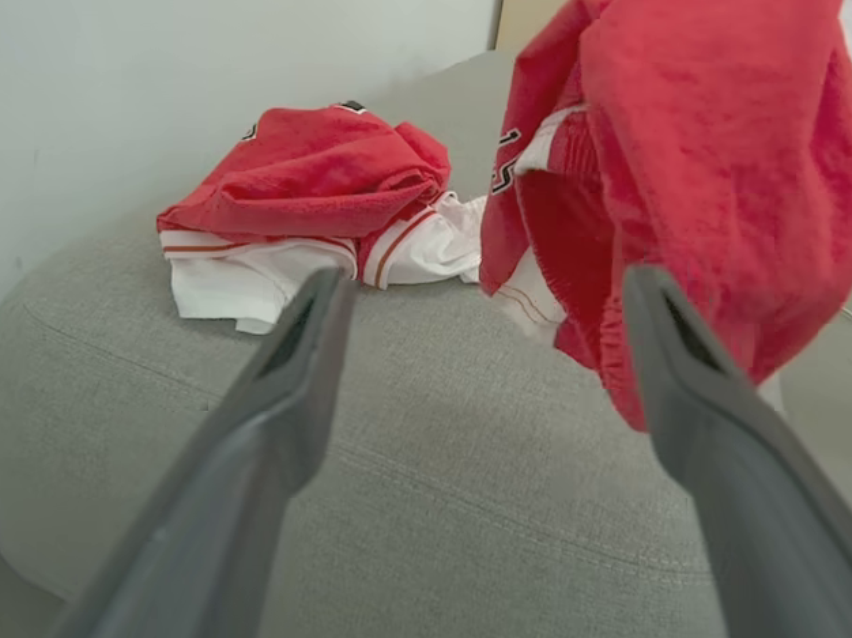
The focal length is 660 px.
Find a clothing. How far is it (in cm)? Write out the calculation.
Location: (321, 199)
Opposite edges: (162, 247), (448, 176)
Span in the image = sqrt((448 - 162)^2 + (247 - 176)^2) = 295 px
True span: about 19.3 cm
Distance from the camera = focal length * true span / span in the image = 660 * 19.3 / 295 = 43.2 cm
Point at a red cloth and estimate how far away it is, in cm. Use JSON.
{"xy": [683, 106], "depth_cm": 16.4}
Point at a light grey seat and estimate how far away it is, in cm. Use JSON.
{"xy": [490, 562], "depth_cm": 34.6}
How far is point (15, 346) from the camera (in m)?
0.430
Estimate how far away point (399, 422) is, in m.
0.381
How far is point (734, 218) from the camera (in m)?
0.154
